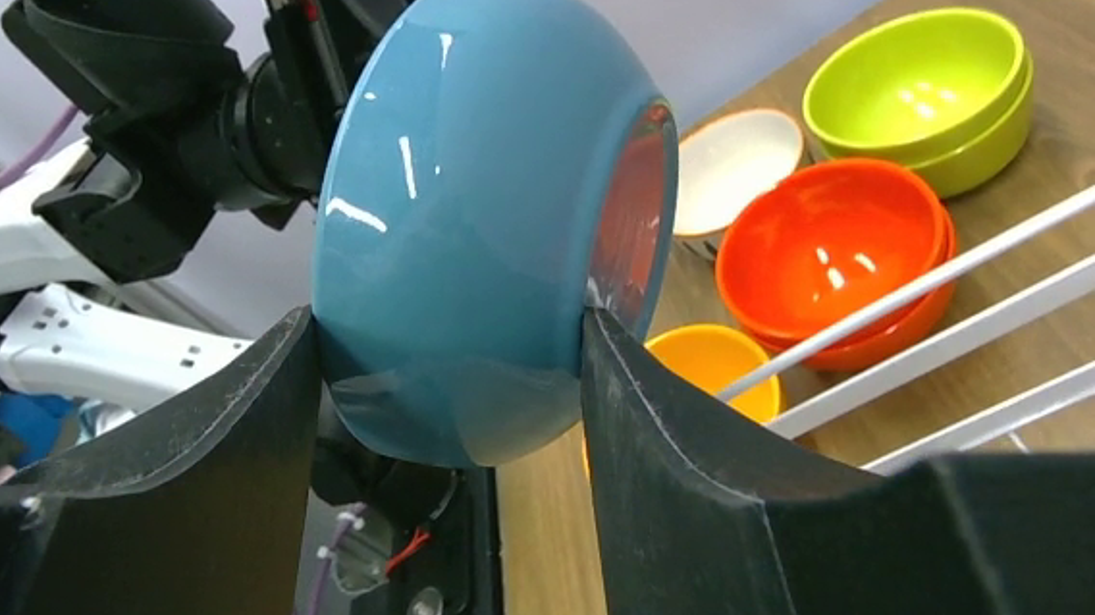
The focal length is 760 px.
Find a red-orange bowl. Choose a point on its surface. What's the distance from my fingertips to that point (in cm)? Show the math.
Where the fingertips would meet: at (452, 326), depth ≈ 14.9 cm
Red-orange bowl: at (849, 230), depth ≈ 40.5 cm
Ahead = object depth - fingertip depth = 40.5 - 14.9 = 25.6 cm
Right of the fingertips ≈ 20.3 cm
Down from the fingertips ≈ -1.7 cm
Straight-line distance = √(ahead² + right² + down²) = √(25.6² + 20.3² + (-1.7)²) = 32.7 cm
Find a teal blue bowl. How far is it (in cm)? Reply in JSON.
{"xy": [498, 197], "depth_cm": 12.9}
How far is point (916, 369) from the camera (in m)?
0.272
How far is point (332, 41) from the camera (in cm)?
23.3
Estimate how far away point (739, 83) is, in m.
0.683
